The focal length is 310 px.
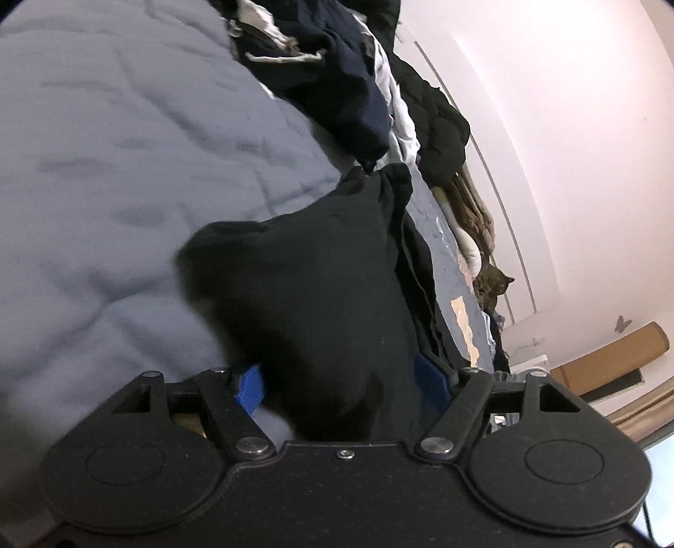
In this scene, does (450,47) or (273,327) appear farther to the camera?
(450,47)

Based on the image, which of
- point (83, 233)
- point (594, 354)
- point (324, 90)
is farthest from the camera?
point (594, 354)

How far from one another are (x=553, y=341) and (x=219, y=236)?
2.232 m

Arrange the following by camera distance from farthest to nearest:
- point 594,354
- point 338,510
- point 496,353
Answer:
point 594,354
point 496,353
point 338,510

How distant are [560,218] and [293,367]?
6.068 feet

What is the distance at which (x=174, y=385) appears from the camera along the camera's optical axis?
0.084 metres

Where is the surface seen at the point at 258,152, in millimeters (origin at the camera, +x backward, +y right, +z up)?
(-192, -57, 84)

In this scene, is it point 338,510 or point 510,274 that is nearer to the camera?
point 338,510

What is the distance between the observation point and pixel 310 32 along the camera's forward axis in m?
0.226

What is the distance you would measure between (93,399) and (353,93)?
0.989 feet

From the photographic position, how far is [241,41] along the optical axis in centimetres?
21.8

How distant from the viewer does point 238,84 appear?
0.648ft

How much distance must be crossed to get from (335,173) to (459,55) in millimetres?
1499

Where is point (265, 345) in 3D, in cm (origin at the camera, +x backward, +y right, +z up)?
(-11.5, -3.0, -2.5)

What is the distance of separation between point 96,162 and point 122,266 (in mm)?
44

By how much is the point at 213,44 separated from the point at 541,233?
5.799 feet

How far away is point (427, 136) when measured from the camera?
112.0 cm

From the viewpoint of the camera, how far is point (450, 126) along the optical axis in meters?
1.138

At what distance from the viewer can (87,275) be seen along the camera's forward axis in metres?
0.074

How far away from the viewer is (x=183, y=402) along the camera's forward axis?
0.080m

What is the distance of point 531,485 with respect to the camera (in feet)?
0.136

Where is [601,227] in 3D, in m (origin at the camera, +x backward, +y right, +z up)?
(-1.396, 1.524, 0.304)

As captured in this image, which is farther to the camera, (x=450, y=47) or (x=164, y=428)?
(x=450, y=47)
